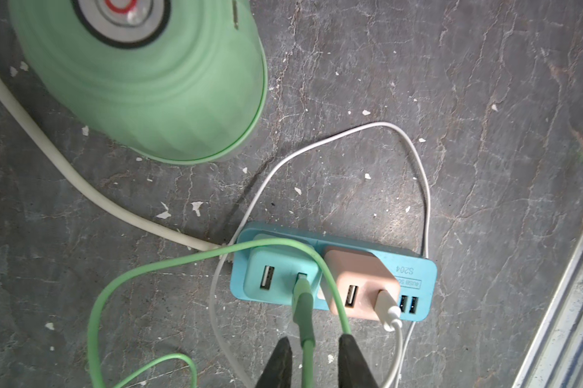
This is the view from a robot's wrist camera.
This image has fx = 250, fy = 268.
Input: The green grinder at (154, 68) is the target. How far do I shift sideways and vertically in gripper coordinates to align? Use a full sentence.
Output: The sideways and vertical offset from the gripper's axis to the green grinder at (154, 68) is 0.053 metres left and 0.091 metres up.
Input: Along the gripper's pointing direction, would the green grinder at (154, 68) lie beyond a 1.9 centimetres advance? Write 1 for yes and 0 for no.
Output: 1
